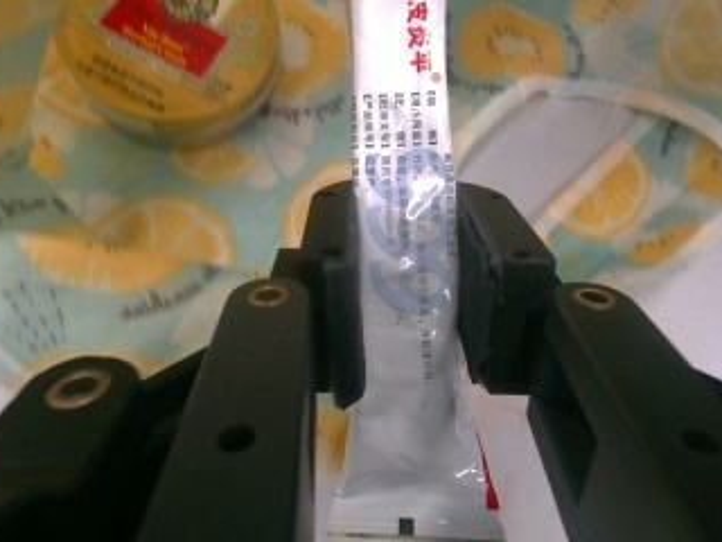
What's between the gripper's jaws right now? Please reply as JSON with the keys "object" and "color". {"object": "slim packet with printed text", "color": "white"}
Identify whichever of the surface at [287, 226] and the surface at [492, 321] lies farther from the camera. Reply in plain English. Looks like the surface at [287, 226].
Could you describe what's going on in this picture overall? A black two-jaw gripper is holding a slim, shiny white packet printed with red and dark Chinese characters. Behind it is a pale green fabric with a yellow fruit pattern, and a round yellow tin with a red label sits at the upper left.
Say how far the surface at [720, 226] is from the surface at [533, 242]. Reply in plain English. 6.2 in
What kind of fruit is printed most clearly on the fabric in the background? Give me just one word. Lemons
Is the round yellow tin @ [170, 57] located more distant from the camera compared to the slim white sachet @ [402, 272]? Yes
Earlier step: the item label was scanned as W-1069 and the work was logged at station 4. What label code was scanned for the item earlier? The label code scanned earlier was W-1069.
